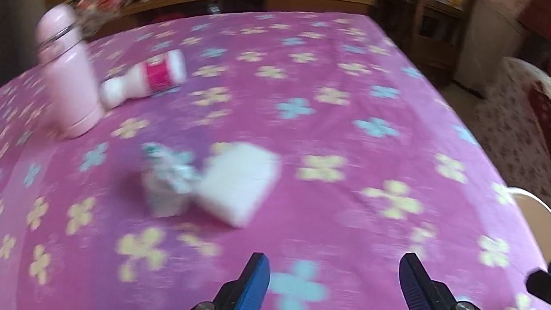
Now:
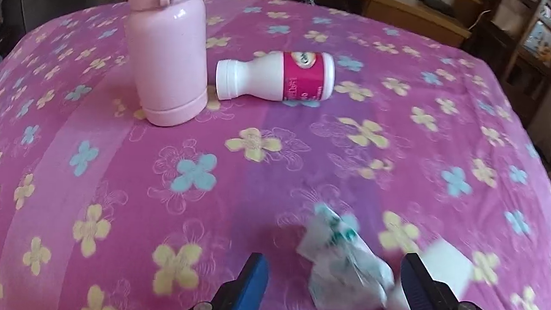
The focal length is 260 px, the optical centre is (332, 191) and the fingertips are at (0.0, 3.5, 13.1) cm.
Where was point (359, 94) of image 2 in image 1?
[214, 71]
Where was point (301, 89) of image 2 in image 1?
[157, 81]
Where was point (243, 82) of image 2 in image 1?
[120, 90]
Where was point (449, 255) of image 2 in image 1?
[246, 154]
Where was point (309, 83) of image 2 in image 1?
[161, 75]
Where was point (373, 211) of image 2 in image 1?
[203, 145]
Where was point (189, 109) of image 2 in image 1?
[89, 120]
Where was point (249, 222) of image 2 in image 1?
[119, 174]
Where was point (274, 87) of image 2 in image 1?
[140, 87]
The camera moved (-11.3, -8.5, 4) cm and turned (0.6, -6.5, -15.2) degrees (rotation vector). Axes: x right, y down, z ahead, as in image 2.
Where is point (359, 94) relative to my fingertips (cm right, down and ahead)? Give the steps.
Match in image 1: (214, 71)
Lens distortion: too large to triangulate
Estimated depth ~ 28.8 cm
Right of the camera ~ 3.2 cm
Down from the camera ~ -11.4 cm
From the fingertips = (right, down, depth) - fingertips = (3.2, -11.4, 28.8) - (0.0, 3.5, 13.1) = (3.2, -14.9, 15.7) cm
Would closing now pinch that exact spot? no
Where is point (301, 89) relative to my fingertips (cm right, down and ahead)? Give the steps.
Match in image 1: (157, 81)
Lens distortion: too large to triangulate
Estimated depth ~ 22.3 cm
Right of the camera ~ -2.8 cm
Down from the camera ~ -9.3 cm
From the fingertips = (right, down, depth) - fingertips = (-2.8, -9.3, 22.3) - (0.0, 3.5, 13.1) = (-2.8, -12.8, 9.2) cm
Would closing now pinch that exact spot? no
